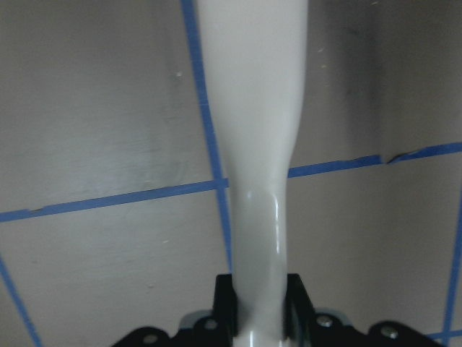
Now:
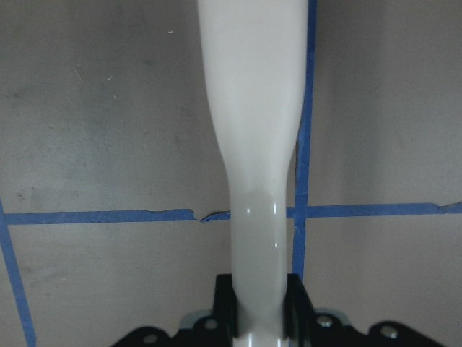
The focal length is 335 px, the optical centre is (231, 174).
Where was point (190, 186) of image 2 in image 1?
[379, 135]
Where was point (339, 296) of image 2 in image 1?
out of view
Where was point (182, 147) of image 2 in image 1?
[375, 101]
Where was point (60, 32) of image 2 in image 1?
hidden
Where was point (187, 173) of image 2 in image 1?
[377, 124]
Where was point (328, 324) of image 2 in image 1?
on the gripper
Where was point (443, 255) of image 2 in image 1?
out of view
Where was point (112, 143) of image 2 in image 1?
[316, 106]
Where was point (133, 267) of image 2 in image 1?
[326, 210]
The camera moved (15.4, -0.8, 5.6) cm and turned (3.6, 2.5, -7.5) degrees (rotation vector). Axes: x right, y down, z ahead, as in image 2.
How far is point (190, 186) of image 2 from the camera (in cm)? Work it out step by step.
Match in image 1: (379, 135)
Lens distortion: small
Without the rotation = (379, 135) rotated by (-3.6, -2.5, 7.5) degrees = (364, 175)
Disparity in x = 364 - 190 = 174 px
Pixels from centre = 364 - 231 = 133 px
Depth = (focal length × move right - pixels from centre × move ahead) / disparity = (335 × 15.4 - 133 × 5.6) / 174 = (5159 - 744.8) / 174 = 4414.2 / 174 = 25.4 cm
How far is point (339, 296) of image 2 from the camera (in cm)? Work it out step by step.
Match in image 1: out of view, so can't triangulate
Depth ≈ 28.8 cm
